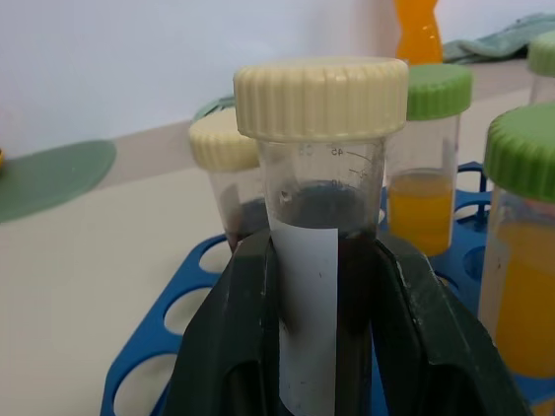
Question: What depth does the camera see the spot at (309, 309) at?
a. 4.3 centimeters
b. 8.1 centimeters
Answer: b. 8.1 centimeters

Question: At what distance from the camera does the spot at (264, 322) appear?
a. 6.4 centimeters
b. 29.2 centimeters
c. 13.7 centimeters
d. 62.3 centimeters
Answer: a. 6.4 centimeters

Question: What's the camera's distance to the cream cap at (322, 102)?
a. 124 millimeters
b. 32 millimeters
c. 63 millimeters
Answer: c. 63 millimeters

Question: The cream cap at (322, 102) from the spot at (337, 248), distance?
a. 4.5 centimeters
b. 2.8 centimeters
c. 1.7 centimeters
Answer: b. 2.8 centimeters

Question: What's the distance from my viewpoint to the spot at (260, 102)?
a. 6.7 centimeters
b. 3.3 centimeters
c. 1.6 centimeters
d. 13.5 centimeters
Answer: a. 6.7 centimeters

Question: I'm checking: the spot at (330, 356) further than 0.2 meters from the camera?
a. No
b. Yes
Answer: a. No

